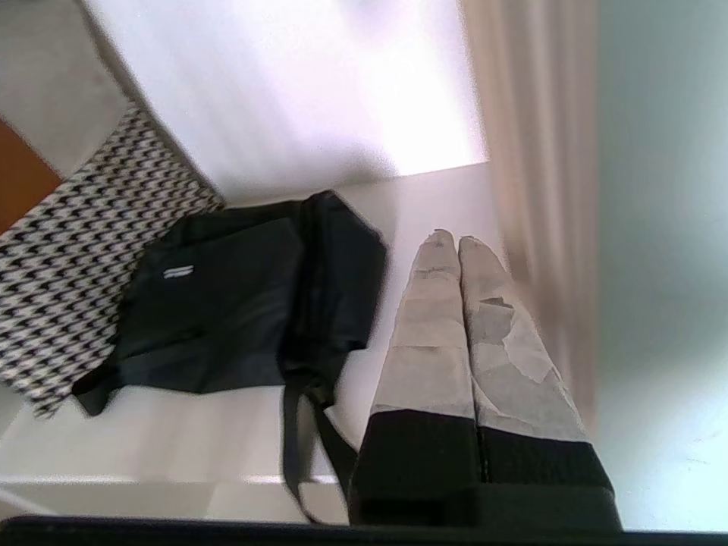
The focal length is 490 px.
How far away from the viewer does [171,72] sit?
73.7 centimetres

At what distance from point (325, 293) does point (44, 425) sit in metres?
0.435

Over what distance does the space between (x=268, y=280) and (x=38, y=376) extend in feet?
1.134

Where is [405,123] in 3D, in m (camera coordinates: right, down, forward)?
(0.062, -0.221, 0.722)

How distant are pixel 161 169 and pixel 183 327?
0.283 metres

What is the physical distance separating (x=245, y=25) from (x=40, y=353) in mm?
499

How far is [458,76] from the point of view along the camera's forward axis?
659 millimetres

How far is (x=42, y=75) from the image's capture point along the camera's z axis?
65.0 cm

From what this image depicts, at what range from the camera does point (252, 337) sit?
557mm

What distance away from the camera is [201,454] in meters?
0.571

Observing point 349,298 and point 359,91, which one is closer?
point 349,298

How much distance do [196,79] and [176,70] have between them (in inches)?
1.13

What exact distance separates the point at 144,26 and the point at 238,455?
0.580 metres

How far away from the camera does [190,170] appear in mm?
842

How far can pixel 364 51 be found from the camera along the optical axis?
2.157ft

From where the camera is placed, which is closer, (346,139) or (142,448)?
(142,448)

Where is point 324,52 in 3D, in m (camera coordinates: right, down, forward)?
(-0.052, -0.299, 0.670)

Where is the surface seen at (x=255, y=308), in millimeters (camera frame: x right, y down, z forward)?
(-120, 39, 566)

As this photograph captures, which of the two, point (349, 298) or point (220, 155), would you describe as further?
point (220, 155)

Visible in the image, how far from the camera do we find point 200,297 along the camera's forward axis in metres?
0.650

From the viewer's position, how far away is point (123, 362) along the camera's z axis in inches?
25.35
